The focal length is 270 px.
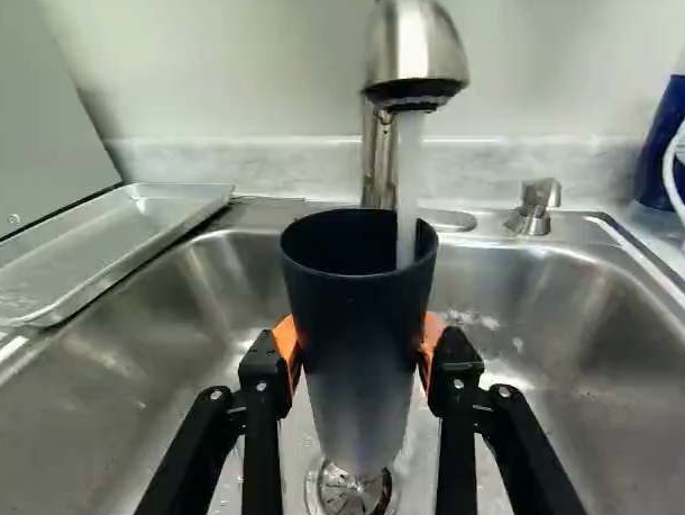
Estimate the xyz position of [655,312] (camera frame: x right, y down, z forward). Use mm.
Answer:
(284, 49, 219)

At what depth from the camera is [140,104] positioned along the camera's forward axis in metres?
0.491

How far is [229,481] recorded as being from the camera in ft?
1.032

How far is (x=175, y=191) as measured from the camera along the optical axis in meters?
0.500

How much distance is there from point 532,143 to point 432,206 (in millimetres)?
155

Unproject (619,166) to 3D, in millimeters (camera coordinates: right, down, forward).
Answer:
(381, -125, 346)

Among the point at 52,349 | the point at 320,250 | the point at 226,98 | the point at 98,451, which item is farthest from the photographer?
the point at 226,98

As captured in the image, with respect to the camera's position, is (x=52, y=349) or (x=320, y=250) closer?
(x=320, y=250)

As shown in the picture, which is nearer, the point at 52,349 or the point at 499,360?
the point at 52,349

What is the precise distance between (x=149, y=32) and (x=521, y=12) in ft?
1.703

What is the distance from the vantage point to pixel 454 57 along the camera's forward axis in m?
0.115

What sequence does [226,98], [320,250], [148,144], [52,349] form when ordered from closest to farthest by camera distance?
1. [320,250]
2. [52,349]
3. [226,98]
4. [148,144]

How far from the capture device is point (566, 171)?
0.366 metres

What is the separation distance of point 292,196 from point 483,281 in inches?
13.20

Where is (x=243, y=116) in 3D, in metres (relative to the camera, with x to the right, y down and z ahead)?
(-0.163, -0.231, 0.461)

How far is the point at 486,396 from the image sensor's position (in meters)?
0.116

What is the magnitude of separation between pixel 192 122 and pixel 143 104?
0.305ft

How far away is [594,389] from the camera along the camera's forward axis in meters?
0.271

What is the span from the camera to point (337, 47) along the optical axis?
1.246ft

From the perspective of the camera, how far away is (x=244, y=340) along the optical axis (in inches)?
17.80

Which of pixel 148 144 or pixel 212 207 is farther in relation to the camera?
pixel 148 144

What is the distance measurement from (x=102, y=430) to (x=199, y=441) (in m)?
0.289

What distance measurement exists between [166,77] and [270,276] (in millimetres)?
366
